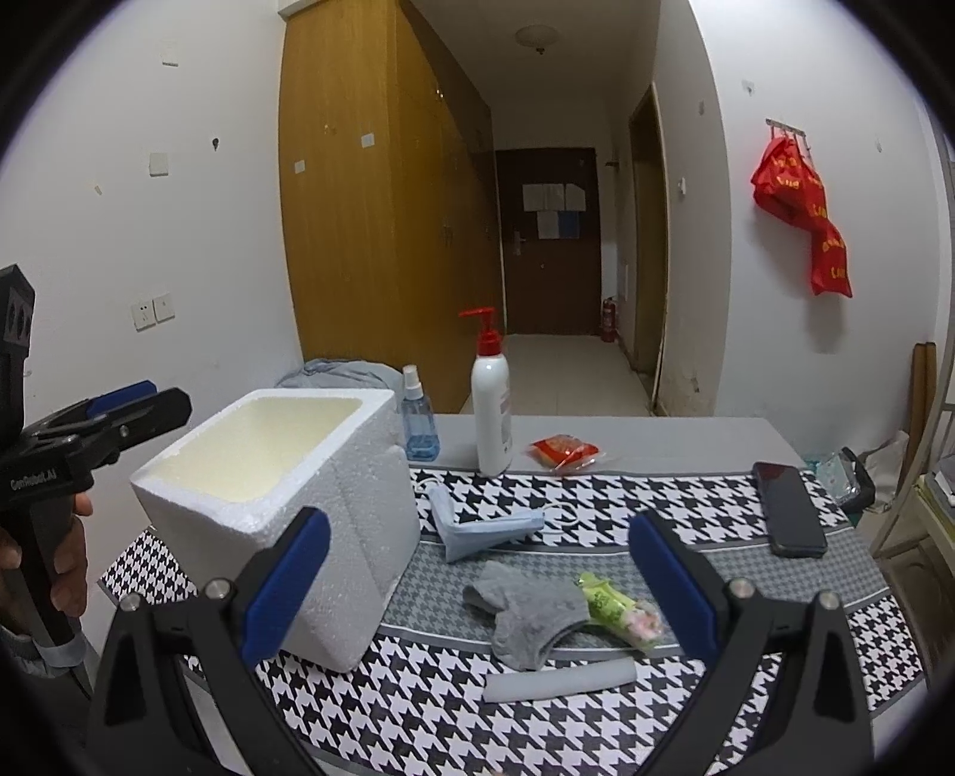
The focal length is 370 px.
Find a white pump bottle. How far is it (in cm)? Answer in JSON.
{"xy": [493, 412], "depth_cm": 41.3}
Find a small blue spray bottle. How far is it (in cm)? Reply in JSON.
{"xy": [418, 427], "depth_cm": 47.8}
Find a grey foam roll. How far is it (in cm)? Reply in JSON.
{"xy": [558, 678], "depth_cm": 19.9}
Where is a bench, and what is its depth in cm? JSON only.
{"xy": [657, 442], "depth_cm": 48.2}
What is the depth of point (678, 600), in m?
0.072
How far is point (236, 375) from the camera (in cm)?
124.3
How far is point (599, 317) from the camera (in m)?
3.733
